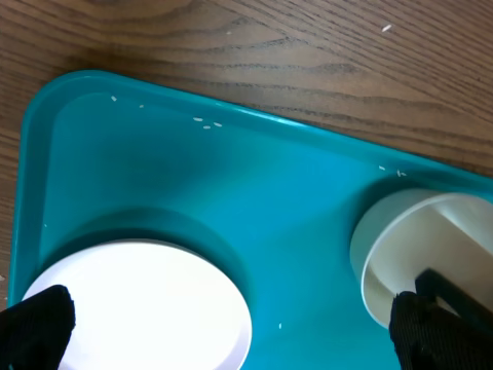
Along where the gripper points, the separation between its tips and the white bowl at pixel (162, 313) is 138 mm.
The lateral correction needed for the teal tray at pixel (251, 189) is to the right.
To point right at the white bowl at pixel (162, 313), I need to shift 60 mm left and 153 mm down.
Measured from the camera, the teal tray is 258 mm away.
